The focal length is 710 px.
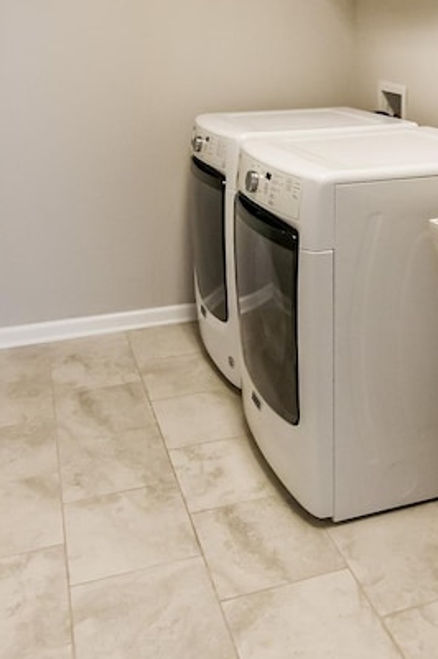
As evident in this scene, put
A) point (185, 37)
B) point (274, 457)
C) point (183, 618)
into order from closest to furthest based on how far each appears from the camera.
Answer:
point (183, 618)
point (274, 457)
point (185, 37)

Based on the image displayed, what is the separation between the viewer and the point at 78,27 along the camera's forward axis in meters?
2.70

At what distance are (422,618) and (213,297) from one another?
1285 mm

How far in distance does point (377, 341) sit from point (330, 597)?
0.59 metres

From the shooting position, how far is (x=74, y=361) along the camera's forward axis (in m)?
2.98

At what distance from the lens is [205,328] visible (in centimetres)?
288

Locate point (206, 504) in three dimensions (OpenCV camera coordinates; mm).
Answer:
(-25, 462, 2151)

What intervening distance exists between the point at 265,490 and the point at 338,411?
0.43m

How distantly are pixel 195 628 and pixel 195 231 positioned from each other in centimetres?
145

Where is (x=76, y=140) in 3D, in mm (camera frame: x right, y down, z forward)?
(-582, -779, 2882)

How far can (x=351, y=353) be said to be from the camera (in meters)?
1.83

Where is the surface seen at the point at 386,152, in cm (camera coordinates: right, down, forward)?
(46, -49, 190)

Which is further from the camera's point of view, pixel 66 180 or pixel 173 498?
pixel 66 180

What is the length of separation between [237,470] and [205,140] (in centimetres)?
110

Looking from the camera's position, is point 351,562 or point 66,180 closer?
point 351,562

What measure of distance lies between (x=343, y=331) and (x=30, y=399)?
1.37 meters

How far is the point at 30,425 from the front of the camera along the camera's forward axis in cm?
258

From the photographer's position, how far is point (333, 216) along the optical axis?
5.45 feet

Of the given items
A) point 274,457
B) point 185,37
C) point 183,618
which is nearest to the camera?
point 183,618

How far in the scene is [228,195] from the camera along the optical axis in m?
2.29

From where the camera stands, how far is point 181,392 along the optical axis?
2719 millimetres

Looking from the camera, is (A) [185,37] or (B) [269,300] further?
(A) [185,37]

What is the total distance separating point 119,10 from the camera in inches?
107
